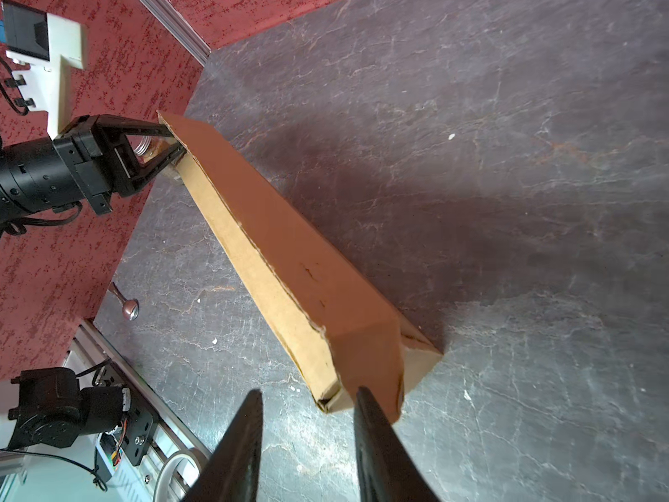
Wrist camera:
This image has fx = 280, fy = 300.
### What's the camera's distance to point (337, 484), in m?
approximately 0.277 m

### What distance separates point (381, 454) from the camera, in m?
approximately 0.070 m

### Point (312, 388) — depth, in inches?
approximately 5.6 in

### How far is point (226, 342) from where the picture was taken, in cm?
approximately 39.2 cm

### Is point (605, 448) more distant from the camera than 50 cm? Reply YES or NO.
NO

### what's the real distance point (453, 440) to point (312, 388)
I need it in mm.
approximately 174 mm

